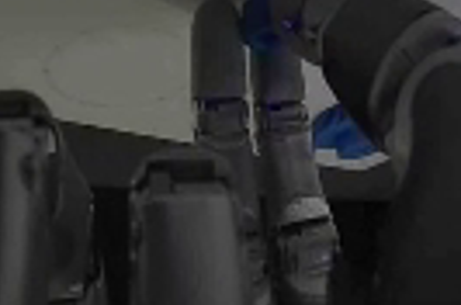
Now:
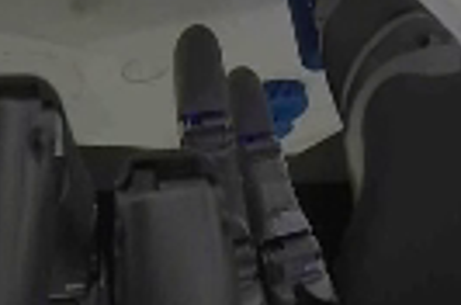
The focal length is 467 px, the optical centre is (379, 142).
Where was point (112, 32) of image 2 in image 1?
hidden
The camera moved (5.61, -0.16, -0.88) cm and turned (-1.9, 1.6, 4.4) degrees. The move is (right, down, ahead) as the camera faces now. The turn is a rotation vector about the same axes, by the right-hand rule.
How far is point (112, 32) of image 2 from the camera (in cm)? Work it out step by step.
Same point in image 1: hidden, so can't triangulate
Depth by eye ≈ 15.3 cm
